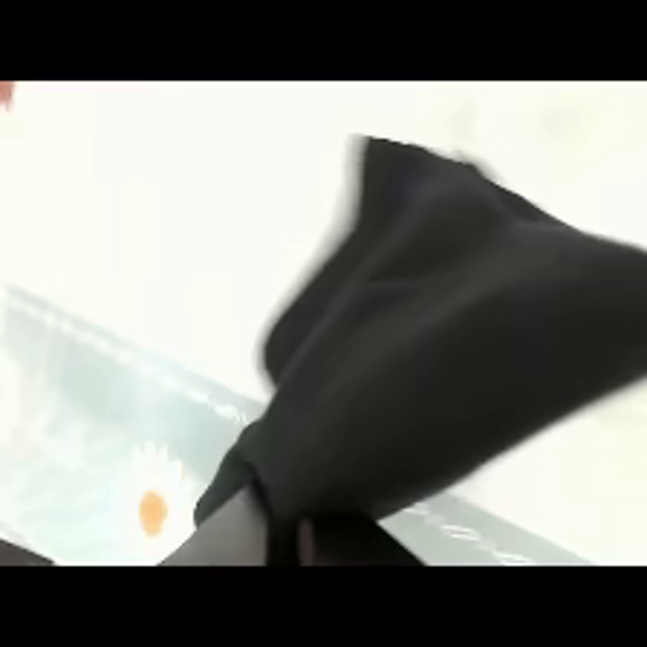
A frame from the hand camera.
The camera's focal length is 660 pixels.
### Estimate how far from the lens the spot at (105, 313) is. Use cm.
64.4 cm

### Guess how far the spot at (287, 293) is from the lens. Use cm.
48.7 cm

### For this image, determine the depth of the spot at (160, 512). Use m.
0.588 m

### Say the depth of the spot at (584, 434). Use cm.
35.5 cm

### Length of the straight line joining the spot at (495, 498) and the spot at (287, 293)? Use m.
0.204 m

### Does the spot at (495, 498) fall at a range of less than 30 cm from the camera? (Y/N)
N

